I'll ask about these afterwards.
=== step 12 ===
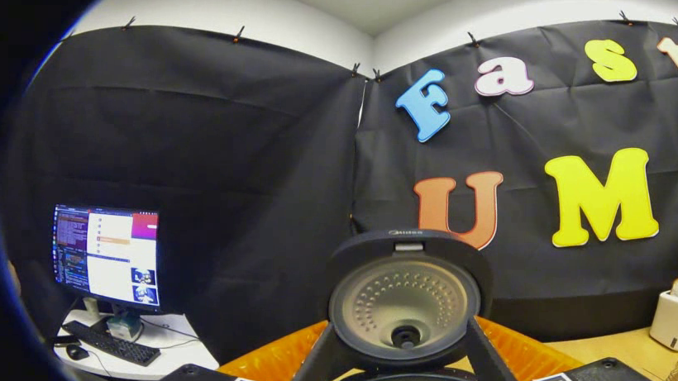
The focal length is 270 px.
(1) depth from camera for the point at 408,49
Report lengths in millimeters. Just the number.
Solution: 1427
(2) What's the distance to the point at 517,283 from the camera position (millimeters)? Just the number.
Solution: 565
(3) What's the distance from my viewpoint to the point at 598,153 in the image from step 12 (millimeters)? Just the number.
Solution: 439
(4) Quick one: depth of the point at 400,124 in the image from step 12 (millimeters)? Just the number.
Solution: 1020
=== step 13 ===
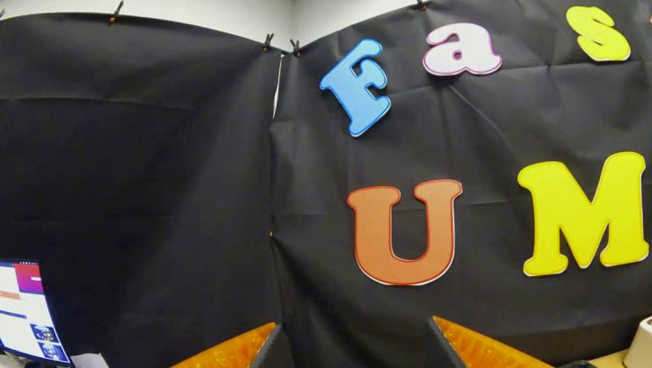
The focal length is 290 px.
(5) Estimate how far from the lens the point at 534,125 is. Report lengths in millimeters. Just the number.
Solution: 504
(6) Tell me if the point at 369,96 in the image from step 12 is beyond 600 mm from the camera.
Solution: yes
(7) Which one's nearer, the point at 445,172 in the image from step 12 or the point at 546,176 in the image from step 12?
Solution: point at 546,176 in the image from step 12
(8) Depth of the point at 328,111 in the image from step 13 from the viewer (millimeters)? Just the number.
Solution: 883
